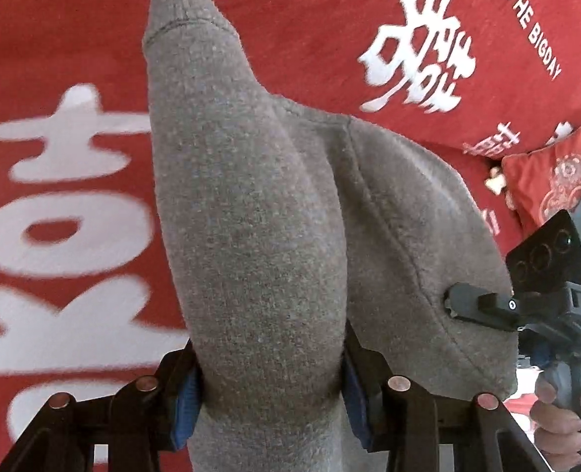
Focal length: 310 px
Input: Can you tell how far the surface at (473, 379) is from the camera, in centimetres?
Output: Judging by eye, the surface at (473, 379) is 13.6 centimetres from the camera.
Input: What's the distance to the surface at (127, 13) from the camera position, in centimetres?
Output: The surface at (127, 13) is at a depth of 15.1 centimetres.
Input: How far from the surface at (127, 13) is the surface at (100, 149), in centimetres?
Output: In the real scene, the surface at (100, 149) and the surface at (127, 13) are separated by 11.8 centimetres, point to point.
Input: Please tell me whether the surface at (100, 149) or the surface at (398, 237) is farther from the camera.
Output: Of the surface at (100, 149) and the surface at (398, 237), the more distant from the viewpoint is the surface at (100, 149).
